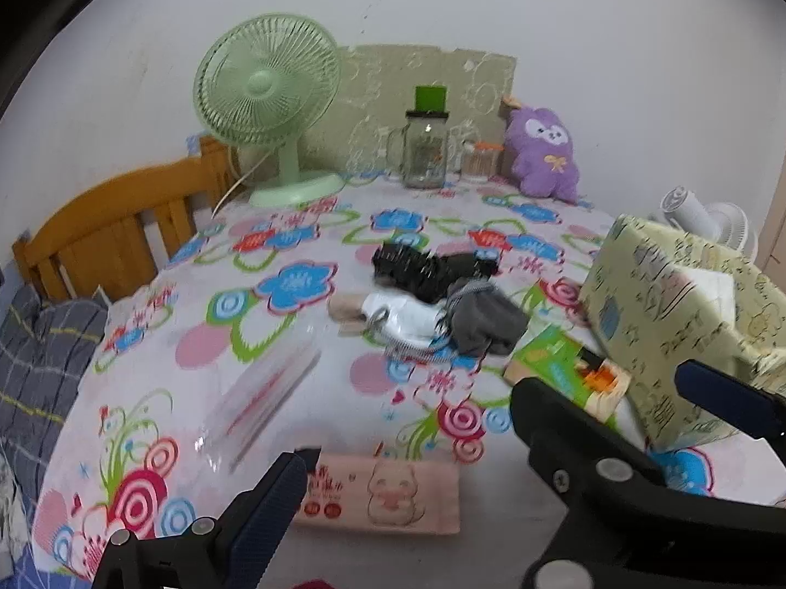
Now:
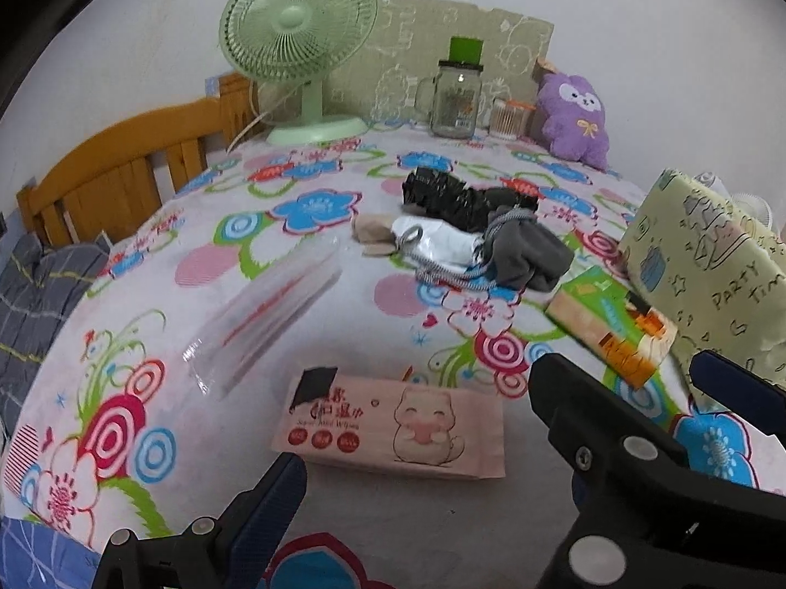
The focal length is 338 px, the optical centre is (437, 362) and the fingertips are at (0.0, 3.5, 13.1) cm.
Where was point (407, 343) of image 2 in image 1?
[378, 420]
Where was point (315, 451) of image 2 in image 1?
[307, 518]
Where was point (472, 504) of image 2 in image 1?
[435, 554]
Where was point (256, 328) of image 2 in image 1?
[252, 416]
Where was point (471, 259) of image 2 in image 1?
[435, 331]
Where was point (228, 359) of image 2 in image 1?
[232, 442]
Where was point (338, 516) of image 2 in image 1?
[329, 567]
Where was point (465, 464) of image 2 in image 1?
[427, 523]
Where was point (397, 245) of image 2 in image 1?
[368, 324]
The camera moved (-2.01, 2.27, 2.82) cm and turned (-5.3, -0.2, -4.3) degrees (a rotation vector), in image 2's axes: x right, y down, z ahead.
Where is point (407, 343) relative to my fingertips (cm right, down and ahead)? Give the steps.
Same point in image 1: (378, 420)
Lens distortion: small
With the camera's turn undone = (378, 420) rotated by (5.3, 0.2, 4.3) degrees = (377, 384)
Shift in y = 384 - 343 = 41 px
Pixels from centre = 384 - 362 = 22 px
Depth = (focal length * move down - pixels from centre * move ahead) / shift = (338 * 2.27 - 22 * 2.82) / 41 = (767.26 - 62.04) / 41 = 705.22 / 41 = 17.2 cm
Right of the camera = (x - centre x) * depth / focal length = (407 - 437) * 17.2 / 338 = -1.5 cm
Down from the camera = (y - centre y) * depth / focal length = (343 - 362) * 17.2 / 338 = -1.0 cm
From the fingertips = (right, down, depth) - fingertips = (-1.5, -1.0, 17.2) - (0.0, 3.5, 13.1) = (-1.5, -4.5, 4.1) cm
Is that point where the fingertips would close? no
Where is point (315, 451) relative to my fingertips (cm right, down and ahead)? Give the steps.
Same point in image 1: (307, 518)
Lens distortion: too large to triangulate
Depth ≈ 11.8 cm
Right of the camera ≈ -4.6 cm
Down from the camera ≈ 3.3 cm
From the fingertips = (right, down, depth) - fingertips = (-4.6, 3.3, 11.8) - (0.0, 3.5, 13.1) = (-4.6, -0.2, -1.3) cm
Is that point where the fingertips would close? maybe
